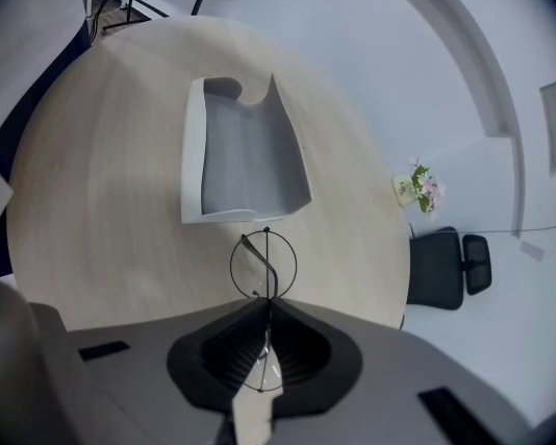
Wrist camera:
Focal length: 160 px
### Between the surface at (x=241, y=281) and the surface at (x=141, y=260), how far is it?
3.3 inches

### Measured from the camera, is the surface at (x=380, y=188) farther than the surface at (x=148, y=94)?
Yep

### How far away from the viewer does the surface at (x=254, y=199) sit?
6.2 inches

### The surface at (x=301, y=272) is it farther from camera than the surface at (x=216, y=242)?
Yep

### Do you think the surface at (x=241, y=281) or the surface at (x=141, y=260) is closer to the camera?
The surface at (x=141, y=260)

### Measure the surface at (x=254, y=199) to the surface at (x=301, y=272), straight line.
3.9 inches

